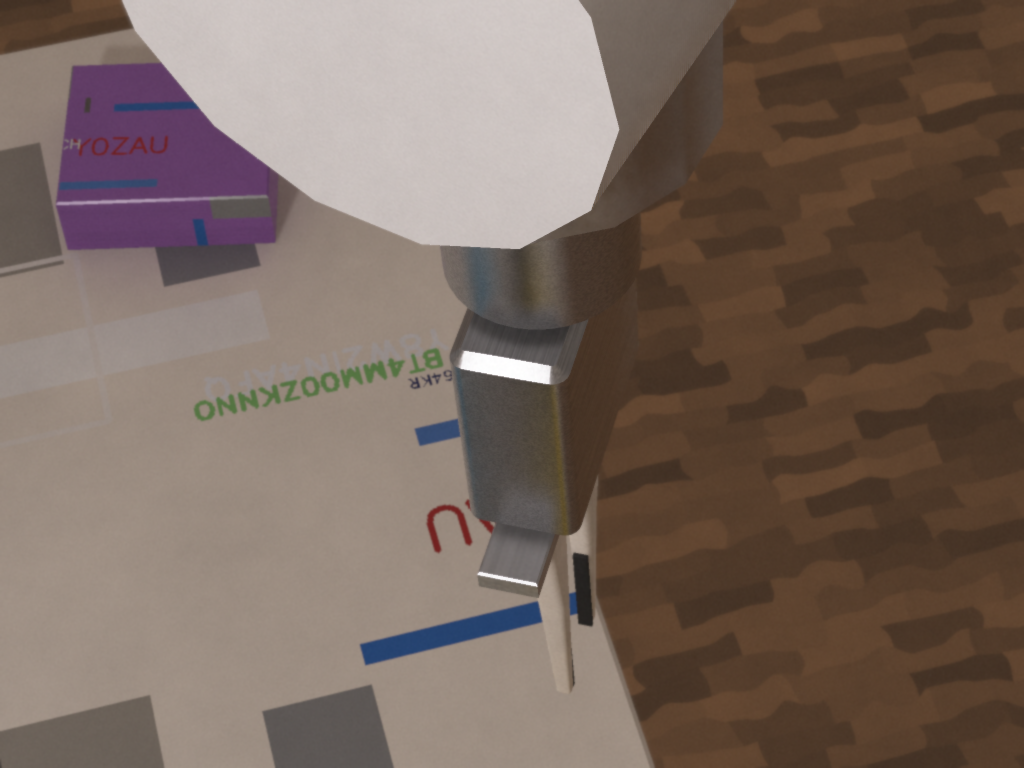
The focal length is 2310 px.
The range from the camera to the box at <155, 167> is 0.92 m.
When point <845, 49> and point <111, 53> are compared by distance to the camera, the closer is point <111, 53>.
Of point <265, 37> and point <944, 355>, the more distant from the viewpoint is point <944, 355>.
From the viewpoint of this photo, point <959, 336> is 2.07 m away.
